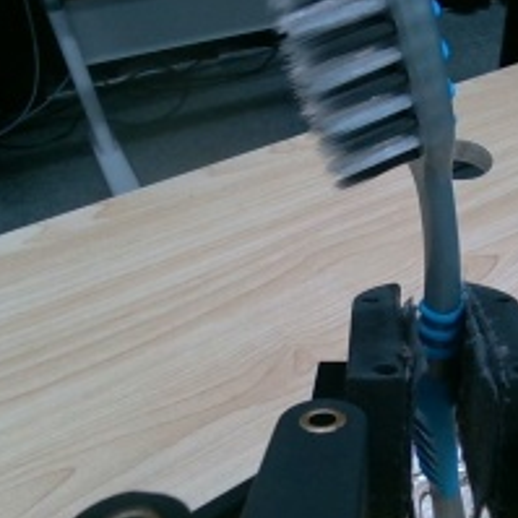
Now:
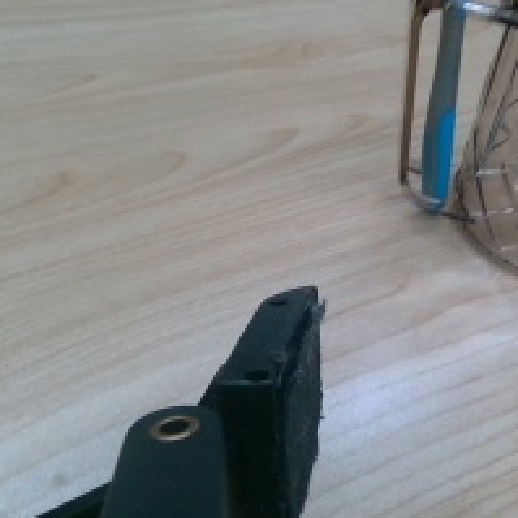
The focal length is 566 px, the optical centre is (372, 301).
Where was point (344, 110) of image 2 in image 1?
hidden
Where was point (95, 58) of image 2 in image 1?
[73, 440]
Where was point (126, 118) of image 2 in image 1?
out of view
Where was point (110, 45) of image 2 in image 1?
[89, 414]
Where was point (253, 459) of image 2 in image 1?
on the gripper
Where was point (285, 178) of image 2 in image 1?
out of view
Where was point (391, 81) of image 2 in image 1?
hidden
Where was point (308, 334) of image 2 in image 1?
on the gripper
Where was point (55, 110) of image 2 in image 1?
out of view
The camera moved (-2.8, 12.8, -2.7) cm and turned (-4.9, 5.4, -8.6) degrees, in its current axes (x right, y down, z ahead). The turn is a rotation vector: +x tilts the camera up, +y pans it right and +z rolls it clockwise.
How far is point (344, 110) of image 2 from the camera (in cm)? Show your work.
In image 1: hidden, so can't triangulate
Depth by eye ~ 26.3 cm
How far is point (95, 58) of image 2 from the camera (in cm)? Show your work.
In image 1: (73, 440)
Lens distortion: small
Corrected for the turn = (73, 440) rotated by (4.9, -5.4, 8.6) degrees = (-9, 344)
Shift in y = 344 - 58 = 286 px
Pixels from centre = 344 - 301 = 43 px
Depth = (focal length * move down - pixels from centre * move ahead) / shift = (566 * 12.8 - 43 * (-2.7)) / 286 = (7244.8 - (-116.1)) / 286 = 7360.9 / 286 = 25.7 cm
